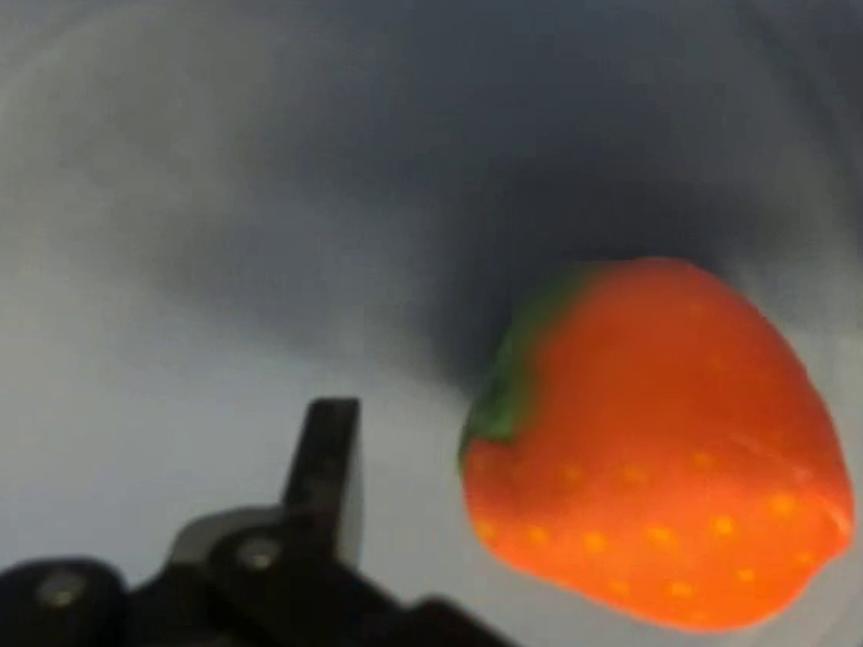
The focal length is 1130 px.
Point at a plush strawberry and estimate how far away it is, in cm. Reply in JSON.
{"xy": [661, 447], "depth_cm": 14.6}
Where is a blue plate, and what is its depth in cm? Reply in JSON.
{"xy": [68, 185], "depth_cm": 18.1}
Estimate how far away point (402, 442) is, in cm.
20.1
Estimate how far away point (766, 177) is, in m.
0.184
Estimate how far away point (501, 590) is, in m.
0.214
